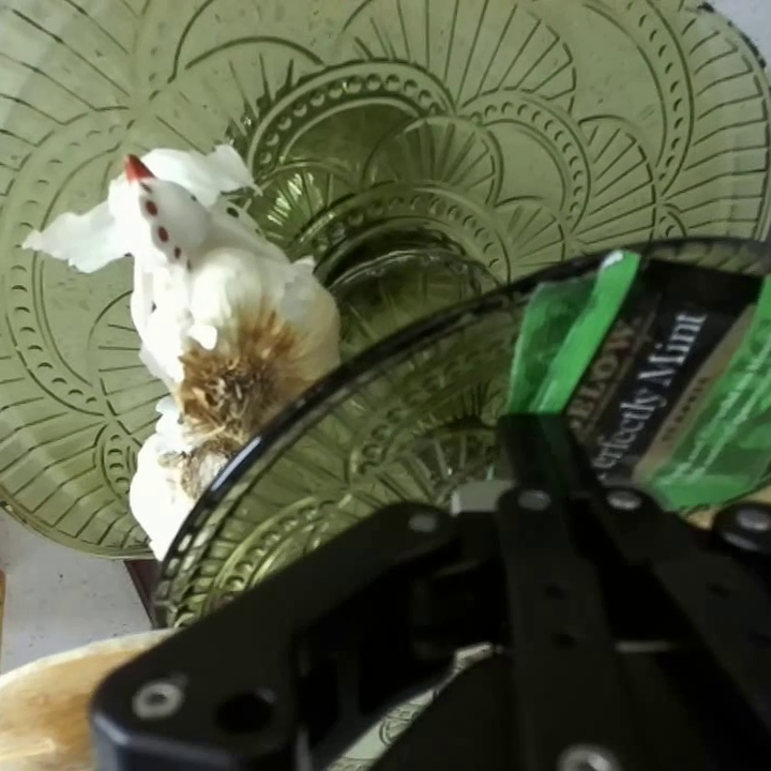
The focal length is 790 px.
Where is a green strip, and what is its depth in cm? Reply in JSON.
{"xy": [616, 276], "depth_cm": 14.9}
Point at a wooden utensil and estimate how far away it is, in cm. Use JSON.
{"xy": [16, 729], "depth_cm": 16.8}
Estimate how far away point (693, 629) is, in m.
0.092
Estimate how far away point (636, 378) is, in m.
0.165
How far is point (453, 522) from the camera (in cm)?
12.6
